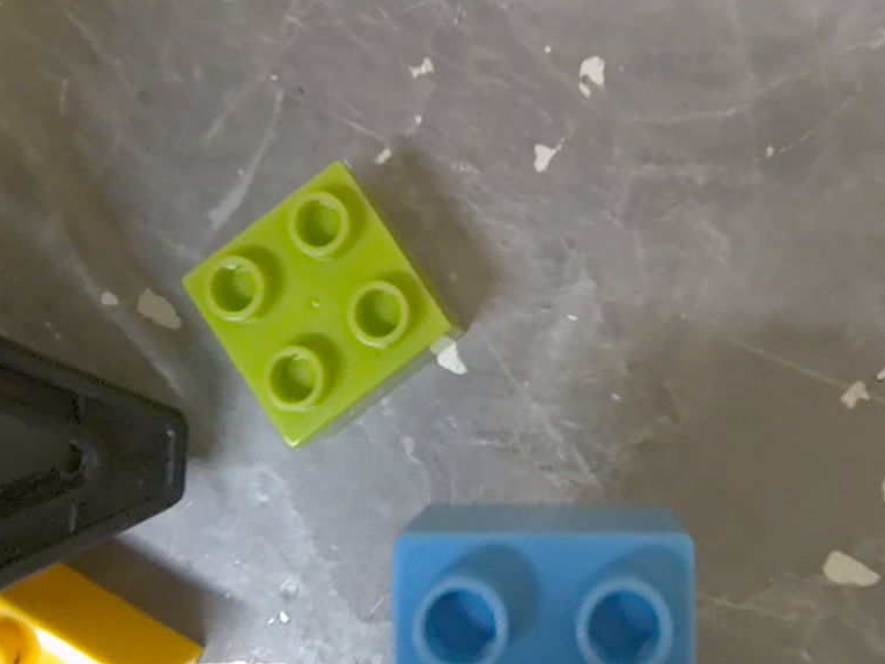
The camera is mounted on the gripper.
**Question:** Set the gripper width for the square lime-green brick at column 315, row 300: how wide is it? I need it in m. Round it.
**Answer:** 0.03 m

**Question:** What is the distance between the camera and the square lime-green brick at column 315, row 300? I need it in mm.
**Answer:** 123 mm

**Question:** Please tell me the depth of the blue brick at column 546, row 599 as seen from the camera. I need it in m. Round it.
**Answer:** 0.08 m

